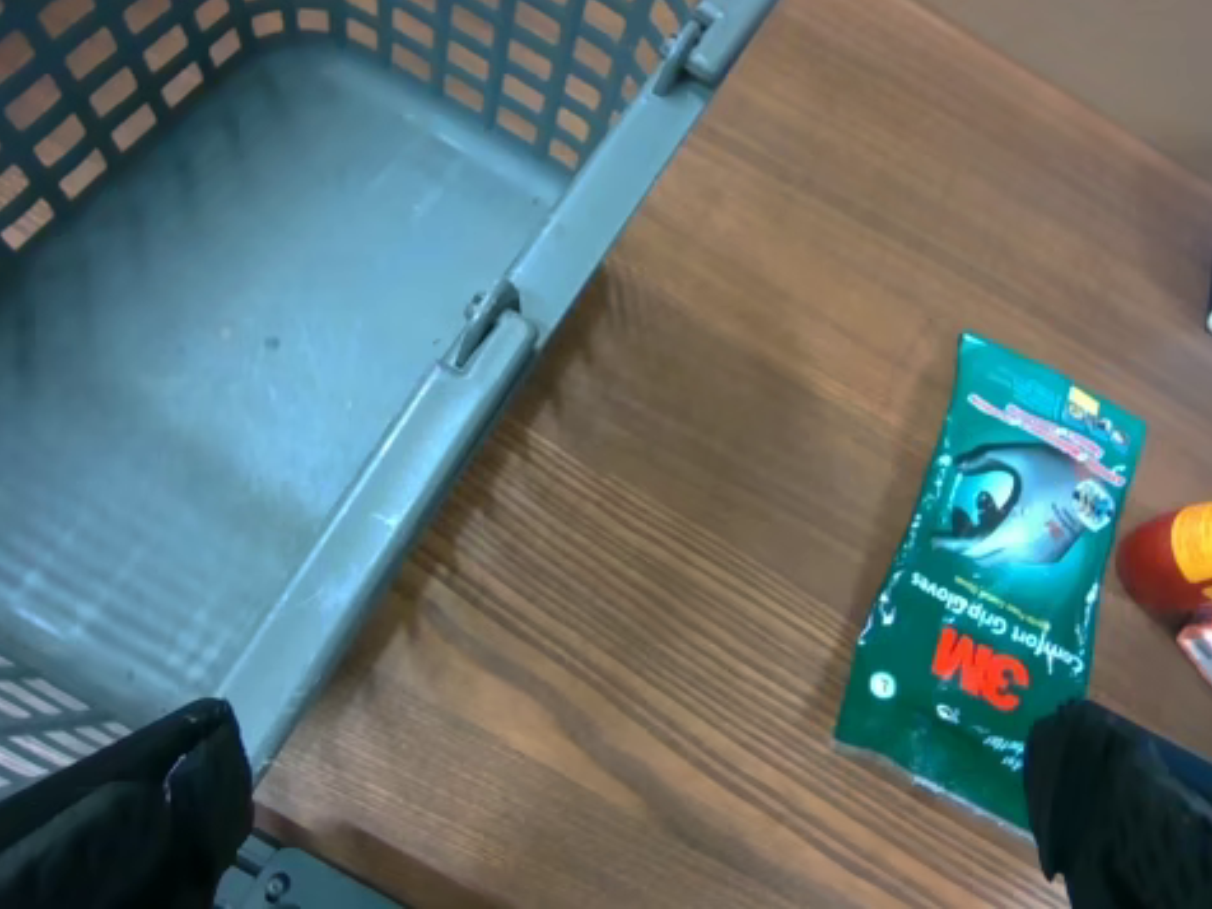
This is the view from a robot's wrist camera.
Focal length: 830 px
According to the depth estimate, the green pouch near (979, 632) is 47 centimetres from the camera.
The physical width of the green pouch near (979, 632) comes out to 13 centimetres.
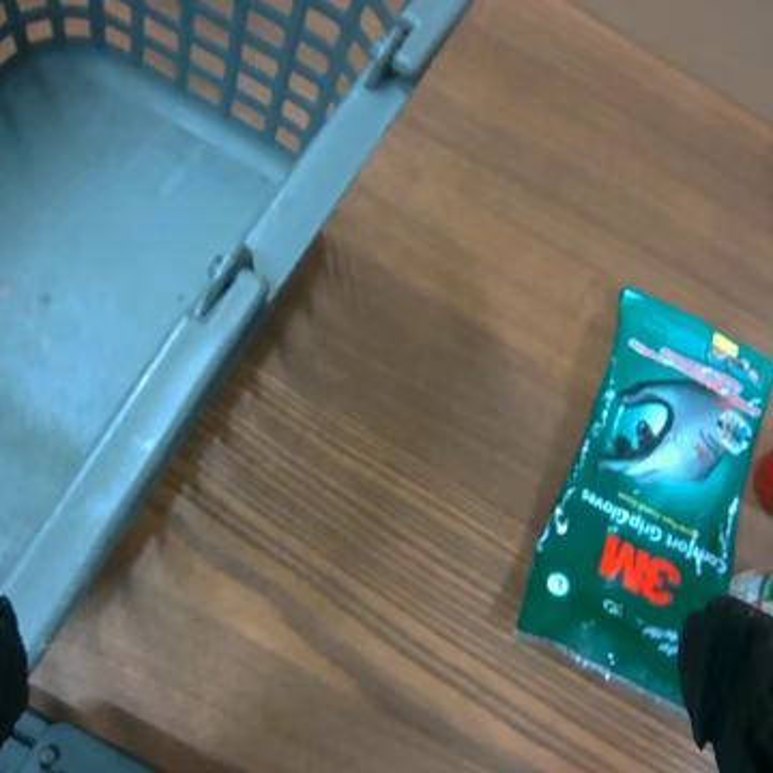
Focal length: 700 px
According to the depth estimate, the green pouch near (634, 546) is 47 centimetres from the camera.
